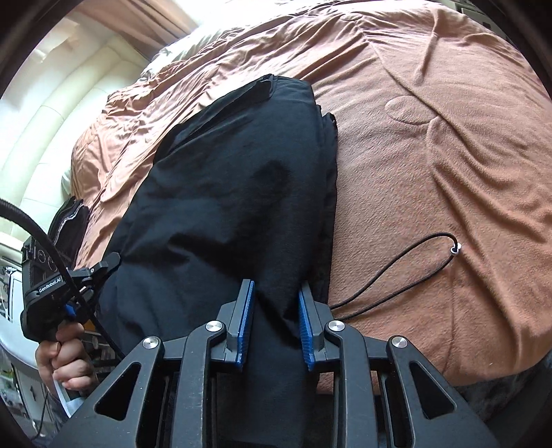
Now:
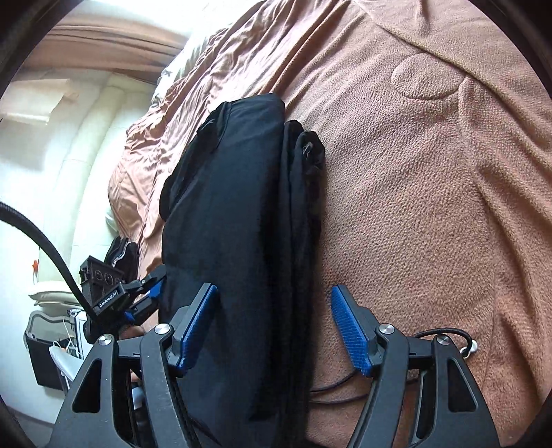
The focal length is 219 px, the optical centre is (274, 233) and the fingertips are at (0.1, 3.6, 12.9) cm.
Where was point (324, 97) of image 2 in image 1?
[332, 105]
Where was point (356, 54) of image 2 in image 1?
[363, 84]
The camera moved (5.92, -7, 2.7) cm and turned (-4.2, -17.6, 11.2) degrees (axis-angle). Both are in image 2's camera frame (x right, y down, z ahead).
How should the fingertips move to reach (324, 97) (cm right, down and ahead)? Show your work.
Match in image 1: (332, 105)
Lens distortion: noticeable, but triangulation still works here
With the camera's turn undone = (332, 105) rotated by (4.2, 17.6, -11.2) degrees = (384, 46)
Disparity in x = 384 − 324 = 60 px
Pixels from centre = 384 − 274 = 110 px
Depth = (focal length × move right − pixels from centre × move ahead) / disparity = (219 × 5.92 − 110 × 2.7) / 60 = (1296.48 − 297) / 60 = 999.48 / 60 = 16.7 cm
Right of the camera ≈ 4.5 cm
Down from the camera ≈ -12.3 cm
From the fingertips = (right, down, depth) − fingertips = (4.5, -12.3, 16.7) − (0.1, 3.6, 12.9) = (4.4, -15.9, 3.8) cm
Would the fingertips close on that exact spot? no
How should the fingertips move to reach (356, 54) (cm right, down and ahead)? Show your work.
Match in image 1: (363, 84)
Lens distortion: noticeable, but triangulation still works here
With the camera's turn undone = (363, 84) rotated by (4.2, 17.6, -11.2) degrees = (421, 2)
Disparity in x = 421 − 356 = 65 px
Pixels from centre = 421 − 274 = 147 px
Depth = (focal length × move right − pixels from centre × move ahead) / disparity = (219 × 5.92 − 147 × 2.7) / 65 = (1296.48 − 396.9) / 65 = 899.58 / 65 = 13.8 cm
Right of the camera ≈ 7.4 cm
Down from the camera ≈ -16.3 cm
From the fingertips = (right, down, depth) − fingertips = (7.4, -16.3, 13.8) − (0.1, 3.6, 12.9) = (7.3, -19.9, 0.9) cm
Would the fingertips close on that exact spot? no
